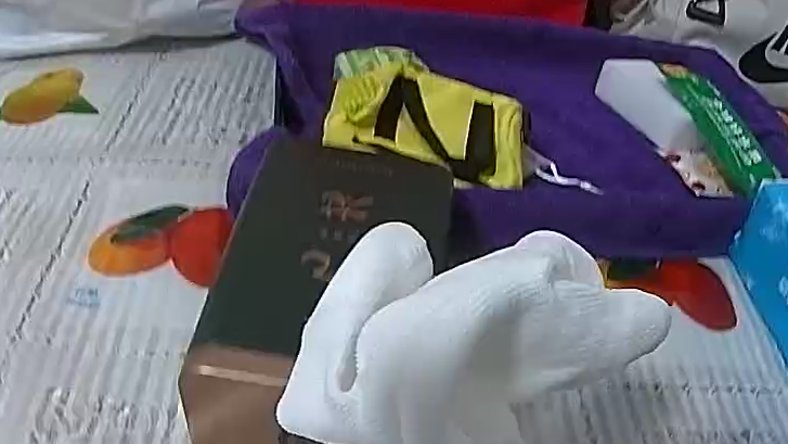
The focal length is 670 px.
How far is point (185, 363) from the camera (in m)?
0.183
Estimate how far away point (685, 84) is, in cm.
41.3
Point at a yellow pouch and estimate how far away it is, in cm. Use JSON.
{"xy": [397, 108], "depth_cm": 33.7}
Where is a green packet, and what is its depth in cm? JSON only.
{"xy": [734, 147], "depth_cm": 39.7}
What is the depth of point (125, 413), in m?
0.229
